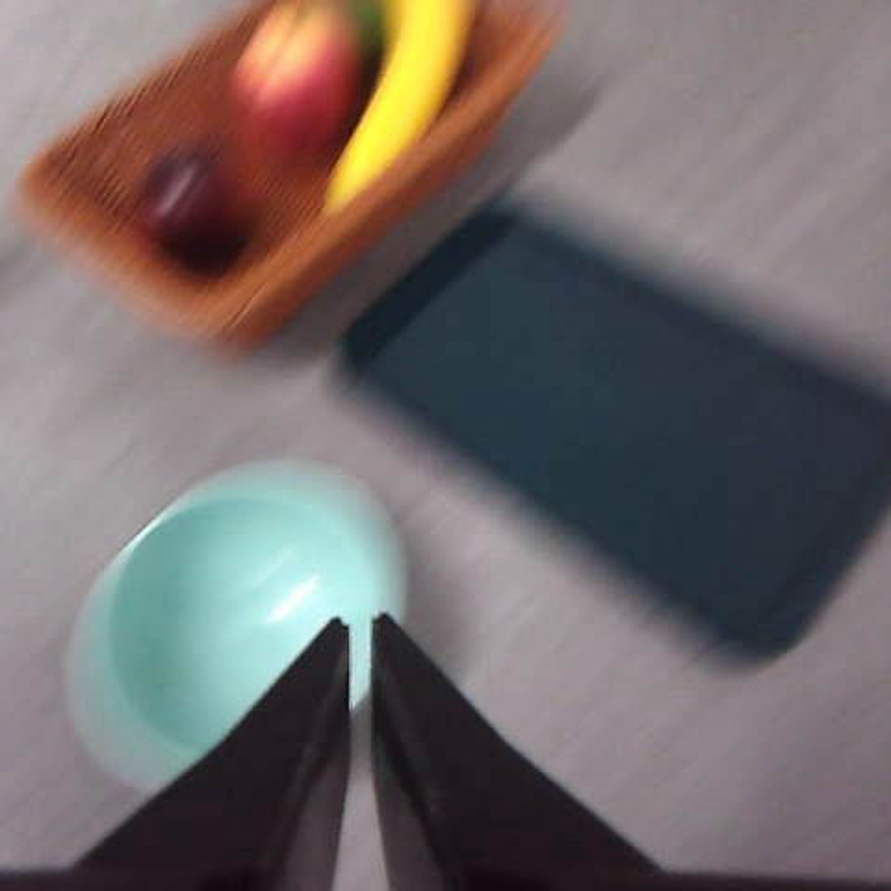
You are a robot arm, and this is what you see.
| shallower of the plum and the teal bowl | the teal bowl |
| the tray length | 10.7 inches |
